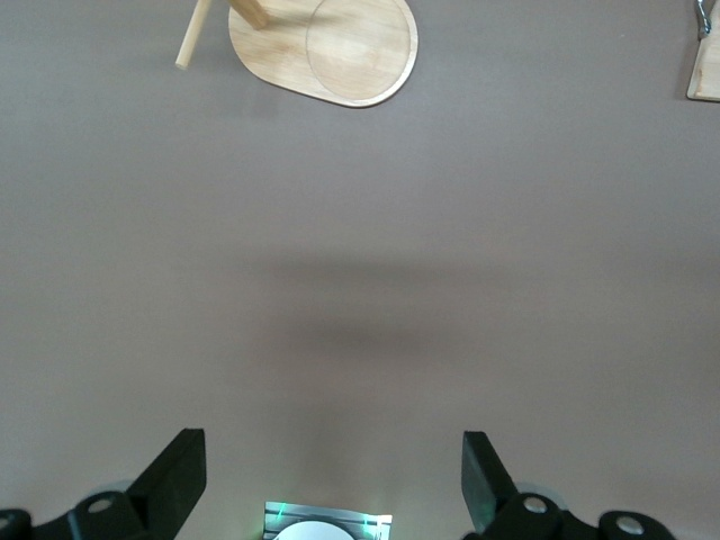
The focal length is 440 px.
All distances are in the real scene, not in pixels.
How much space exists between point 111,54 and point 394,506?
0.727m

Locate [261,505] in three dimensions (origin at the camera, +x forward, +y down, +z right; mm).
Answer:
(681, 363, -160)

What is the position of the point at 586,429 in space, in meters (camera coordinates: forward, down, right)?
(0.609, 0.217, 0.314)

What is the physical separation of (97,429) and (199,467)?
65.1 cm

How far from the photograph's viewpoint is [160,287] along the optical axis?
0.595 metres

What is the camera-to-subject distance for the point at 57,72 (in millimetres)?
530

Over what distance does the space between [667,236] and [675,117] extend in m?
0.140

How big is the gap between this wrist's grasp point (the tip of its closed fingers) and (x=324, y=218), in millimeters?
415

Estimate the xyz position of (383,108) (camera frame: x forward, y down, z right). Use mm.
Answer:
(517, -197, 23)

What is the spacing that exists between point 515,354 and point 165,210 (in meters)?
0.501

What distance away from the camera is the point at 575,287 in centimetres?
55.7

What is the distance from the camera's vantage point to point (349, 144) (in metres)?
0.530

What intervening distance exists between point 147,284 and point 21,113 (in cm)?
26.0

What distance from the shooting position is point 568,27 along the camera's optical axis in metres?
0.481

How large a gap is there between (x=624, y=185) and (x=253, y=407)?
1.884 ft

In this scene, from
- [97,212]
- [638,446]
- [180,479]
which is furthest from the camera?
[638,446]

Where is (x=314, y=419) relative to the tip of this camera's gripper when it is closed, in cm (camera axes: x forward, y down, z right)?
(46.9, 14.8, -6.1)

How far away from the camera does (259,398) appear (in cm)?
63.1

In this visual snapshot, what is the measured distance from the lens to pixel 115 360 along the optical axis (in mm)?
630

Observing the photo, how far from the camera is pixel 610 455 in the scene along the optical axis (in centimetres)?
61.7

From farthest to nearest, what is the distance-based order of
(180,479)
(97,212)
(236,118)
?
(97,212), (236,118), (180,479)

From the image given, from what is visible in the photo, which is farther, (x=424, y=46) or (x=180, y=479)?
(x=424, y=46)

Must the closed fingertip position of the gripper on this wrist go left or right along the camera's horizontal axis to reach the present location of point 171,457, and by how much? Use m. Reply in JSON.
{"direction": "left", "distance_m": 0.046}

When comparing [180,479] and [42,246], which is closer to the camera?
[180,479]

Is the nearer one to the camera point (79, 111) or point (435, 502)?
point (79, 111)

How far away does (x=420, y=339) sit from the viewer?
0.590 m

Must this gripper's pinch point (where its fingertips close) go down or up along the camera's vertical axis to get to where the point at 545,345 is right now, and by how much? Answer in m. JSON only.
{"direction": "down", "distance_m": 0.033}
